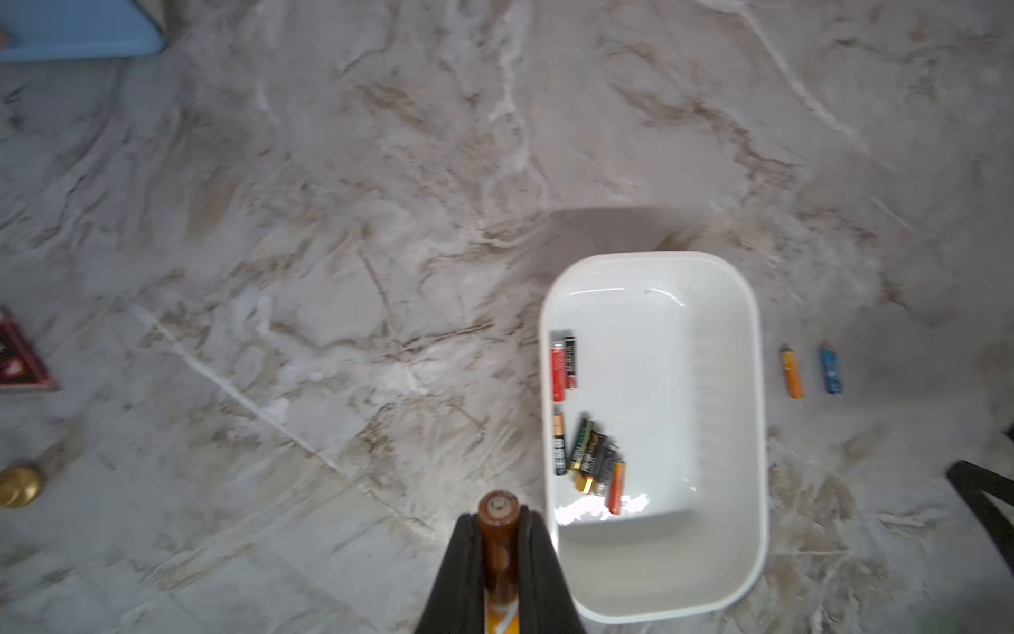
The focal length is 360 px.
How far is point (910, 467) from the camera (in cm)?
35.7
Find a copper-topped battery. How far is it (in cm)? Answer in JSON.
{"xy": [499, 553], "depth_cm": 9.1}
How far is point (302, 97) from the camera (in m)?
0.297
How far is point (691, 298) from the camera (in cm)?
32.2
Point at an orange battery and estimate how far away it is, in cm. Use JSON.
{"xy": [791, 374], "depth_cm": 34.1}
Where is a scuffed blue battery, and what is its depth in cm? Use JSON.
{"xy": [829, 369], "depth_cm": 34.7}
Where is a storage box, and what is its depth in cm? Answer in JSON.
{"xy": [729, 439], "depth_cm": 29.9}
